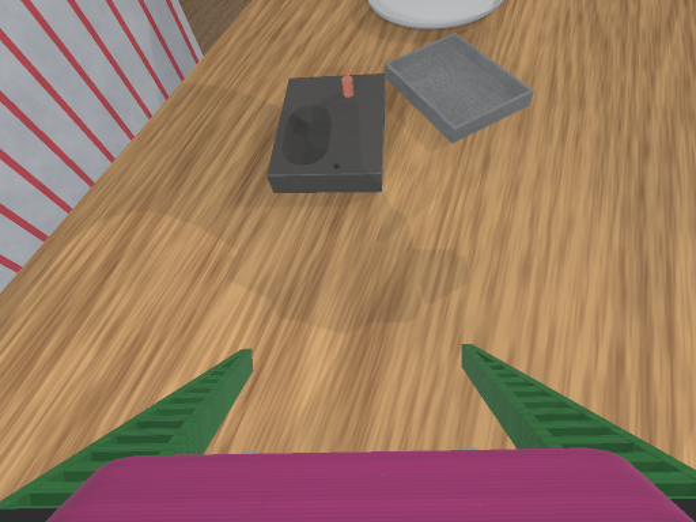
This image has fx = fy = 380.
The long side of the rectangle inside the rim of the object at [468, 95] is 9 centimetres.
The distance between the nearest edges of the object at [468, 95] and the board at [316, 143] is 1 centimetre.
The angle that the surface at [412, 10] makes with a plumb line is 90 degrees.
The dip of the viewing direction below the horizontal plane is 60 degrees.
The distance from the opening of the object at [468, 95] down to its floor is 1 centimetre.
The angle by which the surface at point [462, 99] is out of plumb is 90 degrees.
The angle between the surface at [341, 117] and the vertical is 90 degrees.
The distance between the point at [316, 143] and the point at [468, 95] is 13 centimetres.
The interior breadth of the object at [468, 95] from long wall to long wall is 6 centimetres.
